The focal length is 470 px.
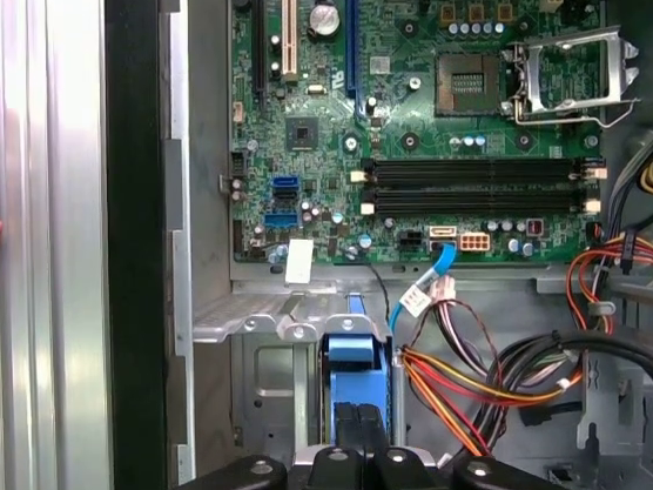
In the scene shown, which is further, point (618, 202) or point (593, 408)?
point (618, 202)

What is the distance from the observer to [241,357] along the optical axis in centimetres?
32.9

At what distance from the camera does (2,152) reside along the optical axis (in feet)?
1.113

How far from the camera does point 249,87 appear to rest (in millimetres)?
311

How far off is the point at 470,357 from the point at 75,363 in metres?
0.280

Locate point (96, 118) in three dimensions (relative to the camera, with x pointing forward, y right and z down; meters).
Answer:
(0.336, -0.167, -0.092)

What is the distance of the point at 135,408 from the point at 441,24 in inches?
11.28

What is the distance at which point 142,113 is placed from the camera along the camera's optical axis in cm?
15.6

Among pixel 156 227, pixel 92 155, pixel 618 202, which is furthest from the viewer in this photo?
pixel 92 155

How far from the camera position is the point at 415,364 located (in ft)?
0.897

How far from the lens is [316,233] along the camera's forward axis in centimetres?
31.0

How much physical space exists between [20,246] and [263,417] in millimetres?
219

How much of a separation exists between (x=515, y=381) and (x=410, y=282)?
90 millimetres

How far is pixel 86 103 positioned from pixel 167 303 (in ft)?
0.809

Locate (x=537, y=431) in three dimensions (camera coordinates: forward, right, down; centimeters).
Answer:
(32.3, 14.8, 13.1)

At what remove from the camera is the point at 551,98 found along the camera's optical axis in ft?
0.988

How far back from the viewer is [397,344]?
1.048 ft

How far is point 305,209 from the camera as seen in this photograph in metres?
0.306

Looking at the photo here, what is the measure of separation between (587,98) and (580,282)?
0.393 feet

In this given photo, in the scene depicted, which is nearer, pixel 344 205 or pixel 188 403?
pixel 188 403

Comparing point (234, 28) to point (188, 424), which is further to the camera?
point (234, 28)

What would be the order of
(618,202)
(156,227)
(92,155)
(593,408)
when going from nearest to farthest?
(156,227) → (593,408) → (618,202) → (92,155)

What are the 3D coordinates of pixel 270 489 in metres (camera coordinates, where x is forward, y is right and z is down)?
(0.101, -0.012, 0.053)
